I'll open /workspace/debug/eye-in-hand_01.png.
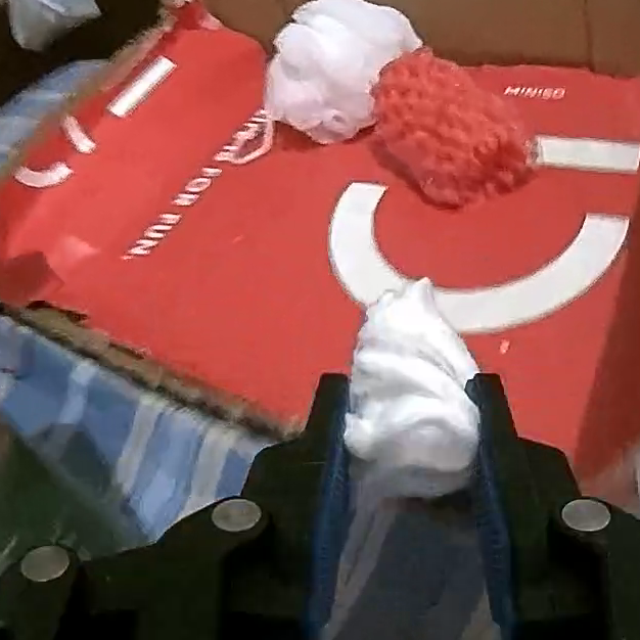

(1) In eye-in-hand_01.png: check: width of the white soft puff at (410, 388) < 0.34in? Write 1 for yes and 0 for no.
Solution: 0
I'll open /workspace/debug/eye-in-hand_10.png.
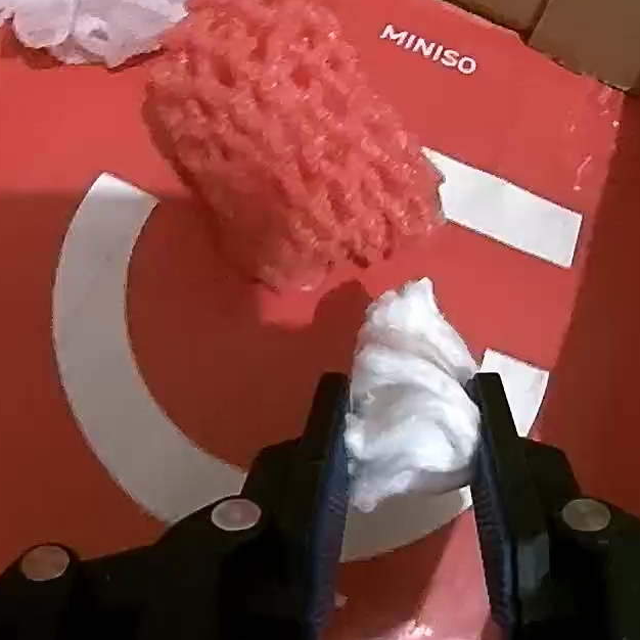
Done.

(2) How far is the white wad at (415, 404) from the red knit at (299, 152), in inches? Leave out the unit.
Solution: 2.4
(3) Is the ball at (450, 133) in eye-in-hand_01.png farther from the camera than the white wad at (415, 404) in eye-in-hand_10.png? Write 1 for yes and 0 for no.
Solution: 1
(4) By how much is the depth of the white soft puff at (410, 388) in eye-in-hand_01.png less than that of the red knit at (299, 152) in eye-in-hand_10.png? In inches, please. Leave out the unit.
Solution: 1.0
